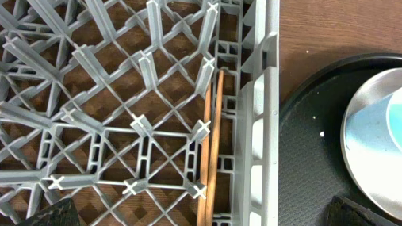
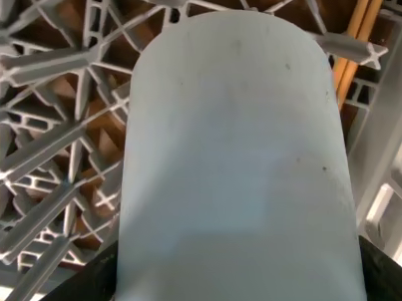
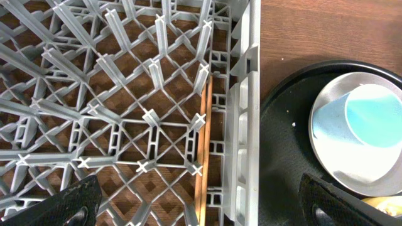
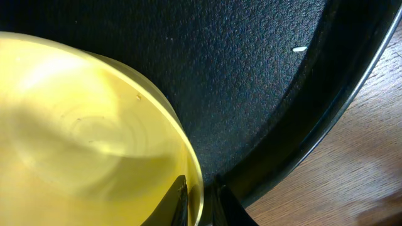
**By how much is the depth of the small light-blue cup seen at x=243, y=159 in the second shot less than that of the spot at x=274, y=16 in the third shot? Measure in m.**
0.288 m.

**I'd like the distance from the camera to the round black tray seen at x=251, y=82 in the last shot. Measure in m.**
0.114 m.

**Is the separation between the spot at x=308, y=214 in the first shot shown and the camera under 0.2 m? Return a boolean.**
False

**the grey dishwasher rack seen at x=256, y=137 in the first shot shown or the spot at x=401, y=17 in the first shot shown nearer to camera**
The grey dishwasher rack seen at x=256, y=137 in the first shot shown.

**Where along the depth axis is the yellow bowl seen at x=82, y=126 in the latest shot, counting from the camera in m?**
0.116 m.

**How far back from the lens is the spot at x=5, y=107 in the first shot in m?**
0.203 m.

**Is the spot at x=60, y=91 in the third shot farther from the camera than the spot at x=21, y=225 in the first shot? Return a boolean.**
True

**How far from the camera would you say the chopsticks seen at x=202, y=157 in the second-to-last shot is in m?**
0.267 m.

